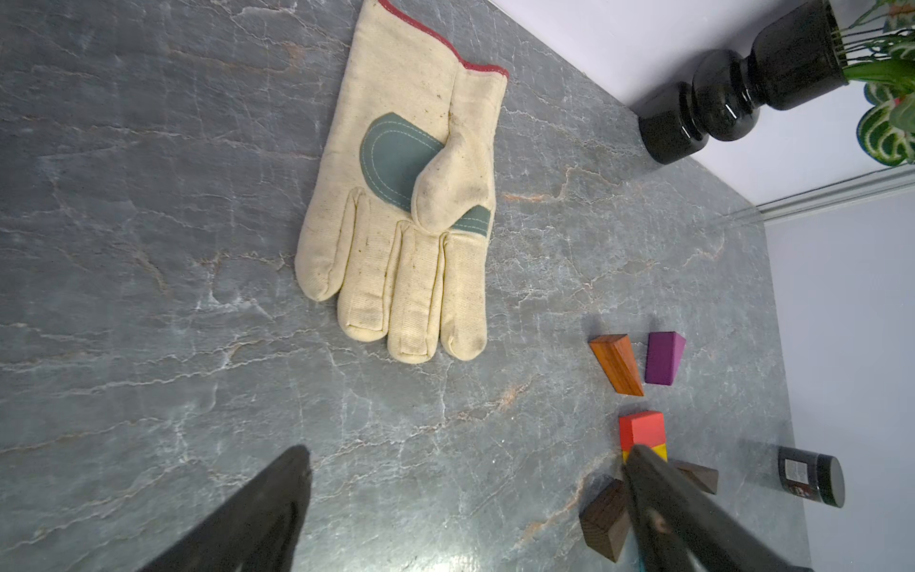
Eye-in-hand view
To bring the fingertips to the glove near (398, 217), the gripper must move forty-four millimetres to the left, twenty-three millimetres up and one hundred sixty millimetres forward.
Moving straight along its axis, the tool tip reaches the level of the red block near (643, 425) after one hundred seventy-one millimetres.
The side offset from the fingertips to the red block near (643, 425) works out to one hundred eighty-eight millimetres to the right.
